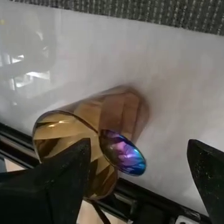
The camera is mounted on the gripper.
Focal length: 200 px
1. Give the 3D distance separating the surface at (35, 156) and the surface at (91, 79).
roughly 21.6 cm
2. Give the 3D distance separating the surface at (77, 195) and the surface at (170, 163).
roughly 21.6 cm
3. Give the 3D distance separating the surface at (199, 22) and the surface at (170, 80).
roughly 6.6 cm
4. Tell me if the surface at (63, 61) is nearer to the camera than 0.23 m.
Nope.
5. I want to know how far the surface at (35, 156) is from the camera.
Depth: 40.2 cm.
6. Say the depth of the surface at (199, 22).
I'd say 19.2 cm.
